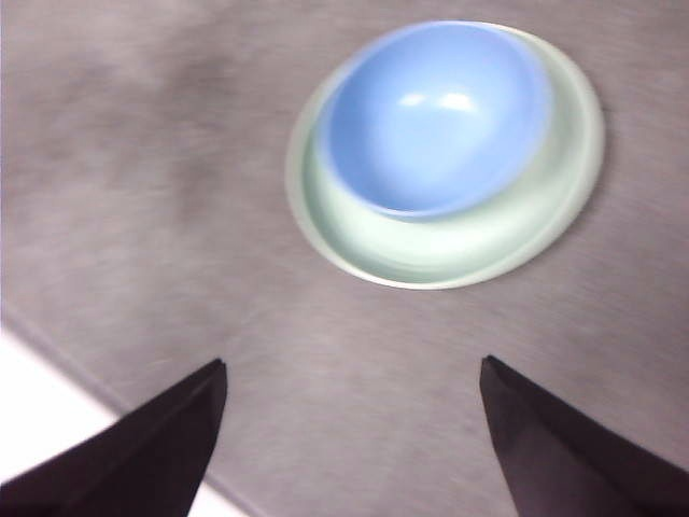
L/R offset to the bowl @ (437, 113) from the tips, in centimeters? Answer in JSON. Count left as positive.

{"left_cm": -6.3}

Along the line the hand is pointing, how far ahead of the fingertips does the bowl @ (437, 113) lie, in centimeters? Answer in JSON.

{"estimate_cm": 27.4}

